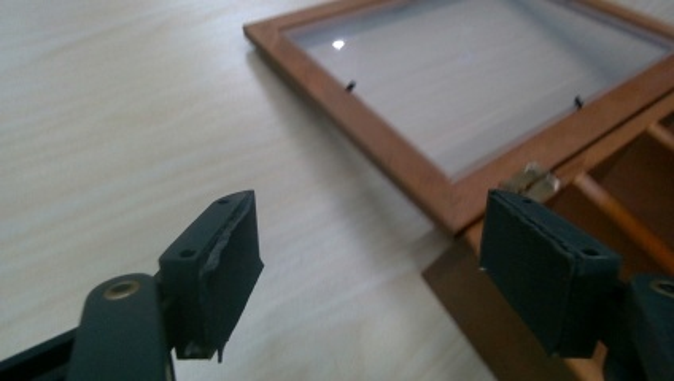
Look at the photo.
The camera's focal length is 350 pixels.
(1) Tell which is farther away: the surface at [329, 159] or the surface at [406, 46].
1: the surface at [406, 46]
2: the surface at [329, 159]
Solution: 1: the surface at [406, 46]
(2) Along the viewing direction, how far away is the surface at [533, 205]?
1: 8.7 in
2: 3.4 in
3: 5.4 in
4: 13.9 in
Solution: 2: 3.4 in
(3) camera to the surface at [50, 284] longer than camera to the surface at [153, 51]?
1: No
2: Yes
Solution: 1: No
